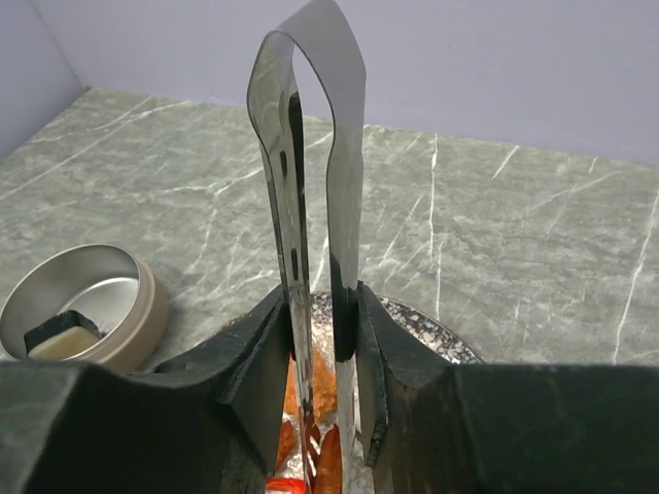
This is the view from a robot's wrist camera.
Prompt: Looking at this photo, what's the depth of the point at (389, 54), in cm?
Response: Close to 43.8cm.

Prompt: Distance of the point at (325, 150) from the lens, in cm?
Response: Looks like 48.0cm.

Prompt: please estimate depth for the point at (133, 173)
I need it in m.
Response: I'd estimate 0.488m.

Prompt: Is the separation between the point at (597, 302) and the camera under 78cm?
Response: Yes

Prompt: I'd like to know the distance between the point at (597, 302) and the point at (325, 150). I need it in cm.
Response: Looks like 31.6cm.

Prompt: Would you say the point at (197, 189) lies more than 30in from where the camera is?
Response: No

